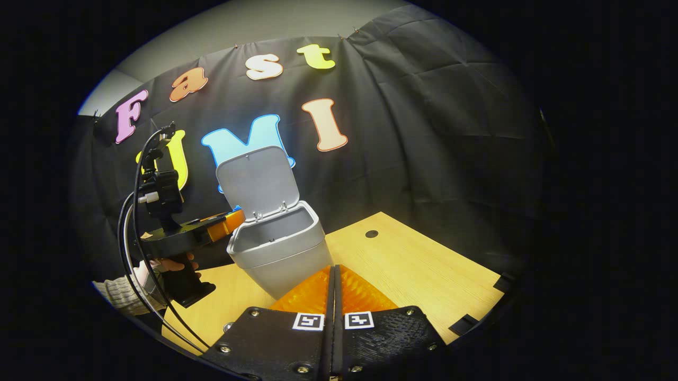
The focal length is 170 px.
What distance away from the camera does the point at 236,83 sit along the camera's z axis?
0.509 meters

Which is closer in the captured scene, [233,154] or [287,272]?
[287,272]

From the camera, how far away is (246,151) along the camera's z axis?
23.66 inches

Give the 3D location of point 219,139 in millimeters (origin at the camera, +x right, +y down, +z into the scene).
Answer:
(-487, -259, 542)

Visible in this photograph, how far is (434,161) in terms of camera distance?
0.692 m

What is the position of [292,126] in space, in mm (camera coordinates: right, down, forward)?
(-191, -338, 659)

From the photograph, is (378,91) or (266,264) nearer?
(266,264)

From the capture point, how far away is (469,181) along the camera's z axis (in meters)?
0.576

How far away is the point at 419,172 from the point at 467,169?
259 millimetres

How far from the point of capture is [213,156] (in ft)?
1.801

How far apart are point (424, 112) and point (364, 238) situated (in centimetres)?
70.0

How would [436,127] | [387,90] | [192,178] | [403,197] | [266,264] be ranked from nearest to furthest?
[266,264] < [192,178] < [436,127] < [387,90] < [403,197]

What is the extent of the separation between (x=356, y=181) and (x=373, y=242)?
1.199 feet

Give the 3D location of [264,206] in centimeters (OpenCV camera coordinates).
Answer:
(-18.6, 3.3, 40.8)

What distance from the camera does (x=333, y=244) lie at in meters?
0.627

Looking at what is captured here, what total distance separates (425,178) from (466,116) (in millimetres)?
412

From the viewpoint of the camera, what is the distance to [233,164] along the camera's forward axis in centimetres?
33.8

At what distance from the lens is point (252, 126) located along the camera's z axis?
1.938 ft

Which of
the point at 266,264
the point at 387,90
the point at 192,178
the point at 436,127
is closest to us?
the point at 266,264

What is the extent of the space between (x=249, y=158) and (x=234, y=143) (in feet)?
1.116

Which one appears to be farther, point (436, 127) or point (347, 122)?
point (347, 122)

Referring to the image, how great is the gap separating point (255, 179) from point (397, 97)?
806mm

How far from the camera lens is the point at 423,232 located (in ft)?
2.835
